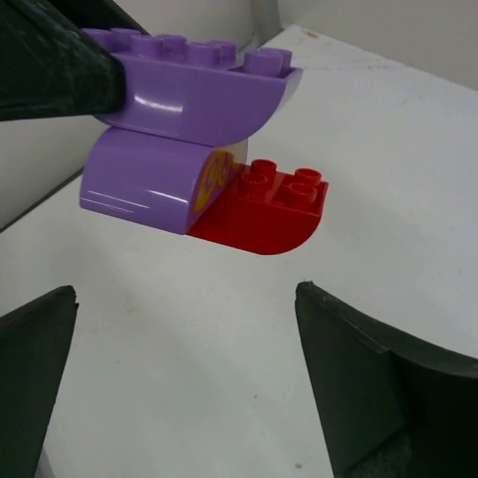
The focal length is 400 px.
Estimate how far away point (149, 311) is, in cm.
47.8
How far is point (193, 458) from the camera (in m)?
0.375
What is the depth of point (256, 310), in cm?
43.9
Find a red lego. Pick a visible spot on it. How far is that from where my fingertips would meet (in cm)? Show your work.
Where the fingertips would meet: at (185, 292), depth ≈ 14.9 cm
Red lego: at (275, 206), depth ≈ 11.9 cm
Ahead = object depth − fingertip depth = 11.9 − 14.9 = -3.0 cm
Right of the fingertips ≈ 2.8 cm
Down from the fingertips ≈ -3.0 cm
Distance = √(ahead² + right² + down²) = √((-3.0)² + 2.8² + (-3.0)²) = 5.1 cm
